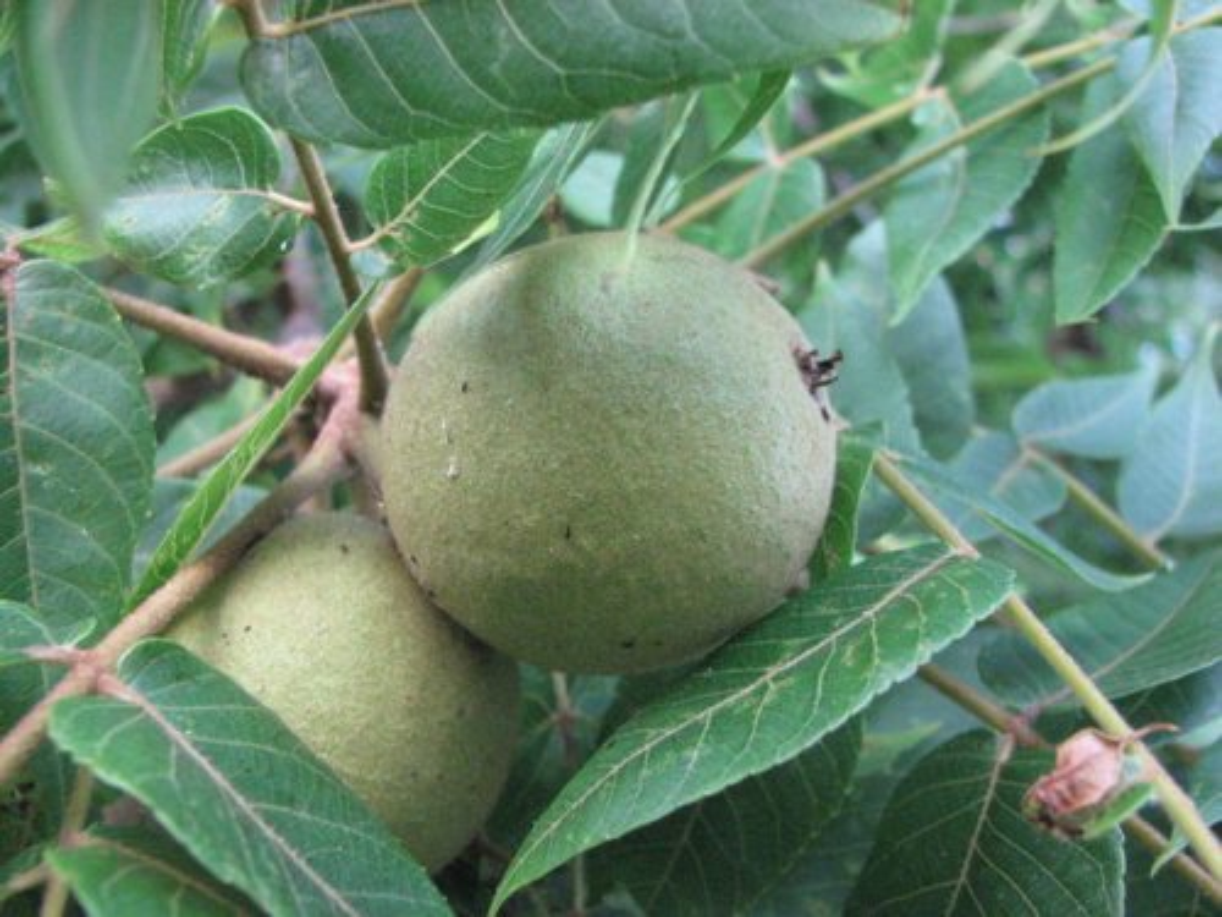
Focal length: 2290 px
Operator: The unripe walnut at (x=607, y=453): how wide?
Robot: I'd say 5.4 cm.
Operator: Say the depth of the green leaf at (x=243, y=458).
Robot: Around 28.7 cm.
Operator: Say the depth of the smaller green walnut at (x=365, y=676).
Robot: It's 29.2 cm away.
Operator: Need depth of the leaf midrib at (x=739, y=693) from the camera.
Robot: I'd say 27.8 cm.
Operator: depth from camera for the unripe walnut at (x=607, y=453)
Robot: I'd estimate 27.3 cm.
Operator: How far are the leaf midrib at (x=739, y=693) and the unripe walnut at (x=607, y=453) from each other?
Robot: Somewhere around 3.4 cm.
